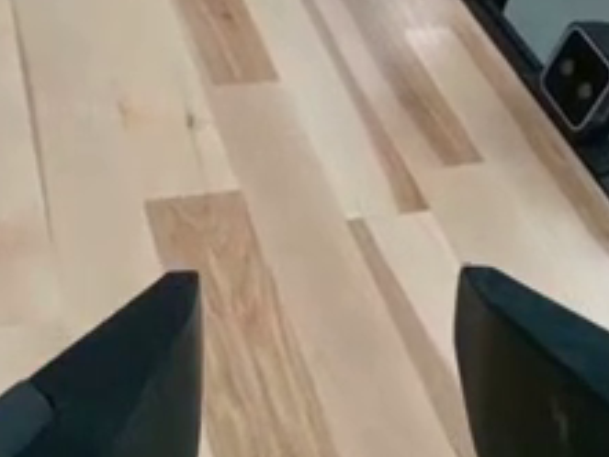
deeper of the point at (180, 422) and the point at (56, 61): the point at (56, 61)
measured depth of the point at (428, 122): 47.8 centimetres
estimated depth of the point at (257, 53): 49.0 centimetres
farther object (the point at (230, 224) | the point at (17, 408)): the point at (230, 224)
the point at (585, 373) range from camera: 7.9 centimetres
